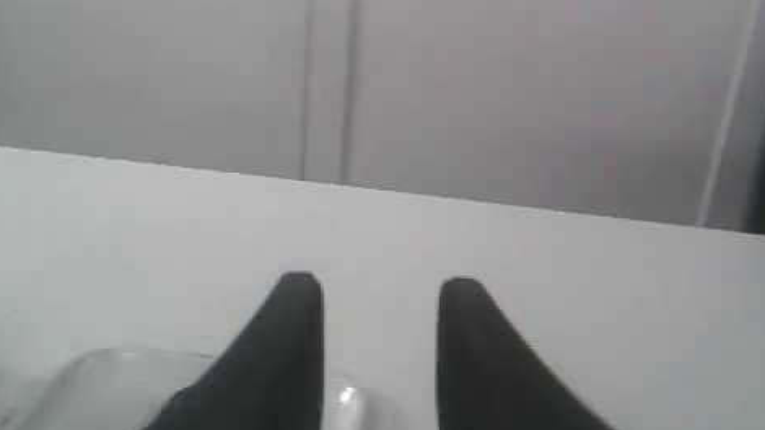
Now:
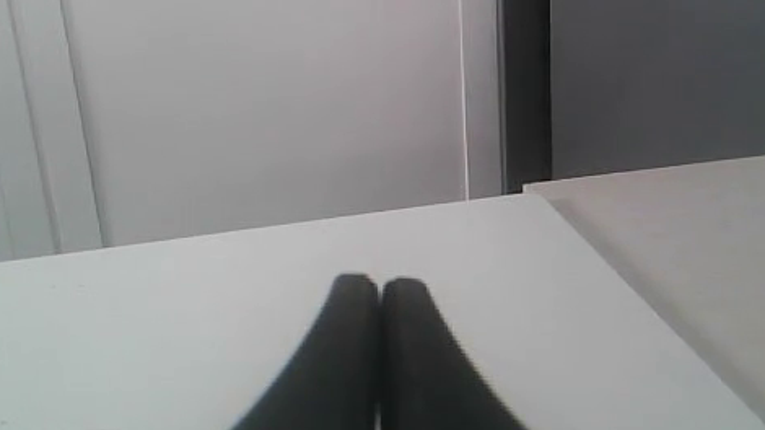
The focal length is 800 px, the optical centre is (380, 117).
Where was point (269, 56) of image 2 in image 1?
[534, 26]
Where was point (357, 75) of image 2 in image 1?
[619, 63]
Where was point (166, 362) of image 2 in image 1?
[399, 320]
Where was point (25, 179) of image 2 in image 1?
[289, 92]
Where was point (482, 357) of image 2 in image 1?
[711, 420]
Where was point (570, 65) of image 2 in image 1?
out of view
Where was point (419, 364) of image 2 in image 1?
on the gripper
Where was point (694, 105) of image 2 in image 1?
out of view
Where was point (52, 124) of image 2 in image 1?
[322, 49]
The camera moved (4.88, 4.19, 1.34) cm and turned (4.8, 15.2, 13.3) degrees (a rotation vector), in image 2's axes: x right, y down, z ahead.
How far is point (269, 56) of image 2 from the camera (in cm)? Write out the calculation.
Same point in image 1: (534, 26)
Lens distortion: small
Without the rotation = (534, 26) rotated by (-4.8, -15.2, -13.3) degrees = (304, 86)
Disparity in x = 304 - 269 = 35 px
Pixels from centre = 304 - 380 = -76 px
Depth = (focal length * move right - pixels from centre * move ahead) / disparity = (800 * 4.88 - (-76) * 1.34) / 35 = (3904 - (-101.84)) / 35 = 4005.84 / 35 = 114.5 cm
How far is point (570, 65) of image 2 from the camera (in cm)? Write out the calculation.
Same point in image 1: out of view, so can't triangulate
Depth by eye ~ 114.5 cm
